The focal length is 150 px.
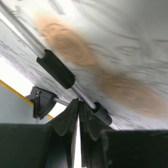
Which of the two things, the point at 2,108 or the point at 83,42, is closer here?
the point at 83,42

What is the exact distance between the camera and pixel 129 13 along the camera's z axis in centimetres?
3.6

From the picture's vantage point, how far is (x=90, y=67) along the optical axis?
73 mm

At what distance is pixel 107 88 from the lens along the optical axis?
0.085 meters

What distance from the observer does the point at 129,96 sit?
0.077 metres

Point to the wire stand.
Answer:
(55, 69)

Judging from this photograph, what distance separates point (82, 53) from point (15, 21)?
0.123 feet

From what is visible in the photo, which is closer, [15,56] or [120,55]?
[120,55]

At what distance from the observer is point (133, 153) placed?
31mm

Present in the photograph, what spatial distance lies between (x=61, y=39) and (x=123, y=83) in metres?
0.034

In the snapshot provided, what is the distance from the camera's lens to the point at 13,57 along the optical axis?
0.156m

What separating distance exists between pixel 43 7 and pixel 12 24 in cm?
2.9

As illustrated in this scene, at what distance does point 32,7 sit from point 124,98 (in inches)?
2.45

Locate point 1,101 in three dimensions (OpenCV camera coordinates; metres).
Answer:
(-0.211, 0.043, 0.377)

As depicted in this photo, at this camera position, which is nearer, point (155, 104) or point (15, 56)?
point (155, 104)

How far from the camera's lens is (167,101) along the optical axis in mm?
61

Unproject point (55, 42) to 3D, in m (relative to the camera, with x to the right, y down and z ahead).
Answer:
(-0.013, -0.020, 0.071)

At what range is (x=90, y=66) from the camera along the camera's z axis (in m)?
0.072
